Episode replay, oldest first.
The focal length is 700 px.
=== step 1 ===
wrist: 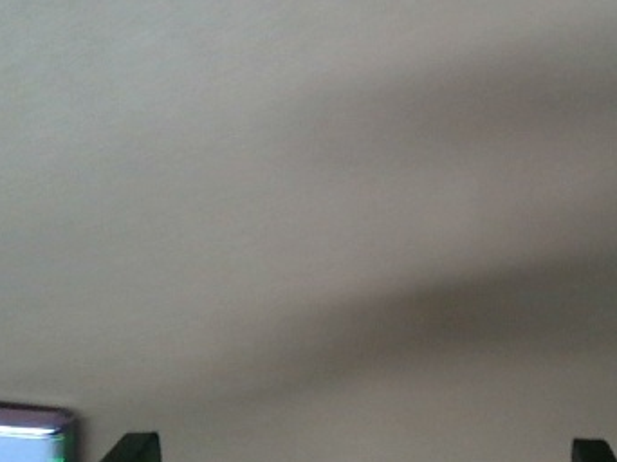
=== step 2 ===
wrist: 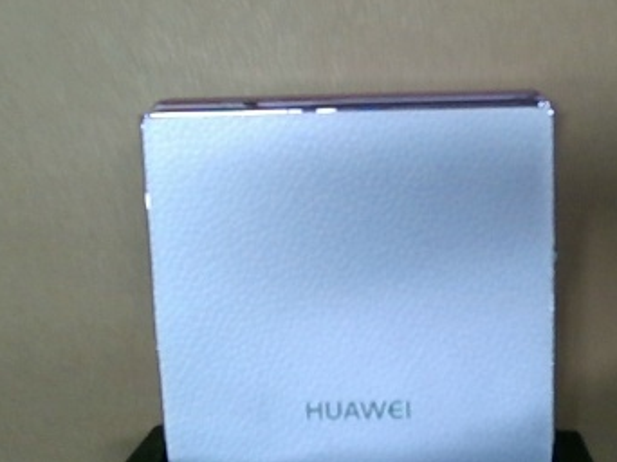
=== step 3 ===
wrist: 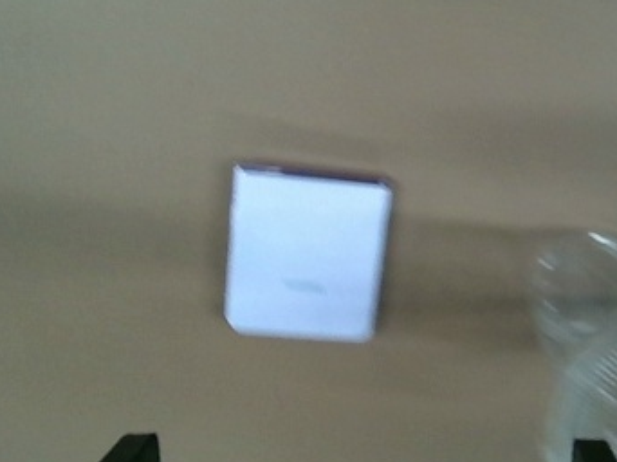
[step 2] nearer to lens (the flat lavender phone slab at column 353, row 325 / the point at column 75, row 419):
the flat lavender phone slab at column 353, row 325
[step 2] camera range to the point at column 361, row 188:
12.4 centimetres
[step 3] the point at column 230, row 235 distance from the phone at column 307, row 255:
4.4 centimetres
